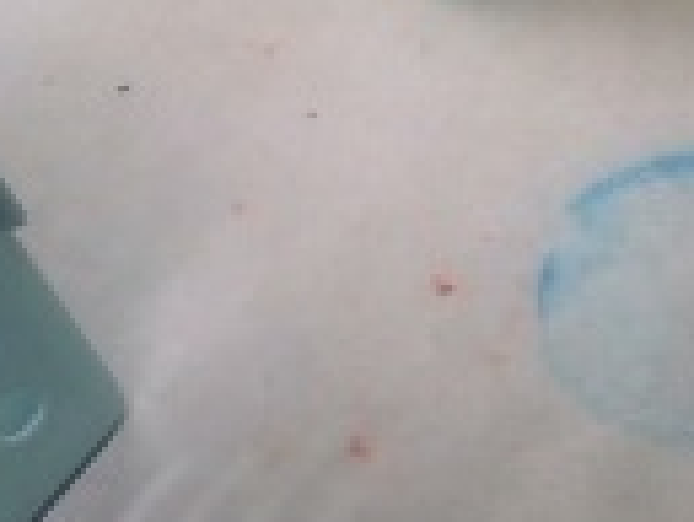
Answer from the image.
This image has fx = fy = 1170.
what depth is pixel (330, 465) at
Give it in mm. That's 168 millimetres.
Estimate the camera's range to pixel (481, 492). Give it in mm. I'd estimate 159 millimetres.
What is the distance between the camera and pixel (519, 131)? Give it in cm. It's 19.5 centimetres away.
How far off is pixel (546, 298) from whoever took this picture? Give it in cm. It's roughly 17.5 centimetres from the lens.
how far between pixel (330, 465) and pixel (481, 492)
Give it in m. I get 0.022 metres.
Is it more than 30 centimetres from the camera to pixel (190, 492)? No.
